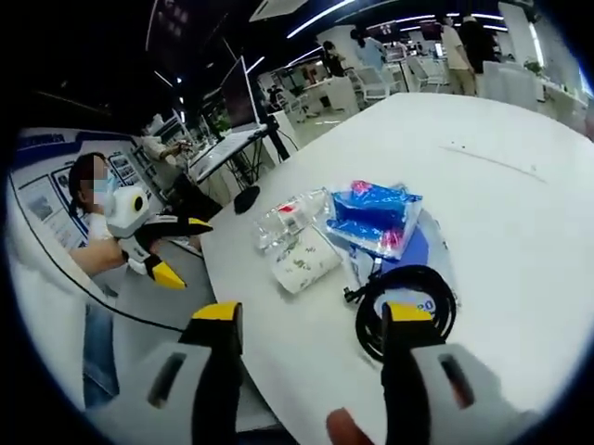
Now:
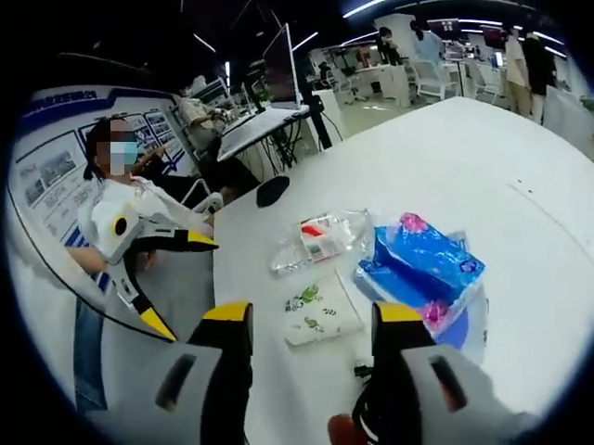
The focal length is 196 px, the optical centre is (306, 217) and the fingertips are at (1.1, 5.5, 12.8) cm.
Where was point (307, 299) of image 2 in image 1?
[292, 247]
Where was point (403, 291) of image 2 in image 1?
[364, 232]
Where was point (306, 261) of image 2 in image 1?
[286, 236]
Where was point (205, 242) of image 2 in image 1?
[202, 224]
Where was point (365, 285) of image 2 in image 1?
[335, 237]
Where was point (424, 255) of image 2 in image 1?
[374, 203]
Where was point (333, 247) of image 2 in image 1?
[305, 218]
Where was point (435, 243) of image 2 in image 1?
[381, 194]
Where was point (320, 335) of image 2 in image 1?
[309, 274]
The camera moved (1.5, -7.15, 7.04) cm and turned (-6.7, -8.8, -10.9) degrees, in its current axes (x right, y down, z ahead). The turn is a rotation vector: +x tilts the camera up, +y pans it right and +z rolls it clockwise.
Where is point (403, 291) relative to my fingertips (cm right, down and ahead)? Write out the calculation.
In image 1: (364, 232)
Lens distortion: too large to triangulate
Depth ≈ 18.2 cm
Right of the camera ≈ 10.5 cm
Down from the camera ≈ 8.0 cm
From the fingertips = (right, down, depth) - fingertips = (10.5, 8.0, 18.2) - (1.1, 5.5, 12.8) = (9.4, 2.5, 5.4) cm
Between the fingers? no
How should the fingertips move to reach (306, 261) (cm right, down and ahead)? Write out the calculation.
In image 1: (286, 236)
Lens distortion: small
Without the rotation = (286, 236) rotated by (6.7, 8.8, 10.9) degrees = (315, 212)
Shift in y = 212 - 261 = -49 px
Pixels from centre = 212 - 217 = -5 px
Depth = (focal length * move down - pixels from centre * move ahead) / shift = (196 * (-7.15) - (-5) * 7.04) / (-49) = (-1401.4 - (-35.2)) / (-49) = -1366.2 / (-49) = 27.9 cm
Right of the camera ≈ 0.1 cm
Down from the camera ≈ 6.4 cm
From the fingertips = (right, down, depth) - fingertips = (0.1, 6.4, 27.9) - (1.1, 5.5, 12.8) = (-1.0, 0.9, 15.1) cm
Between the fingers? no
